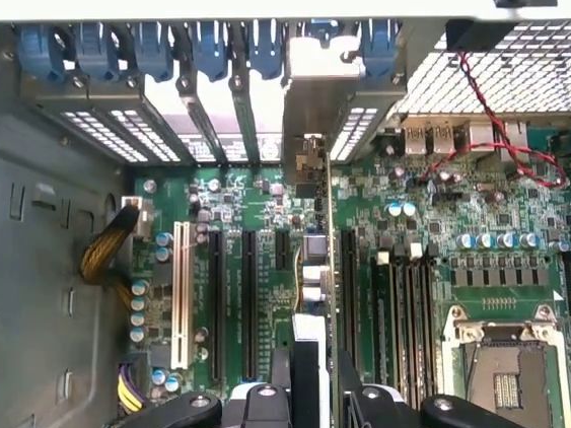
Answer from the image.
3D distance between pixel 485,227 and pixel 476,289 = 0.040 metres
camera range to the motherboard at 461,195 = 0.251 metres
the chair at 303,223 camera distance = no chair in view
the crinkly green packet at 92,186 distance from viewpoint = crinkly green packet not visible
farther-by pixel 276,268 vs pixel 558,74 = 0.058 metres
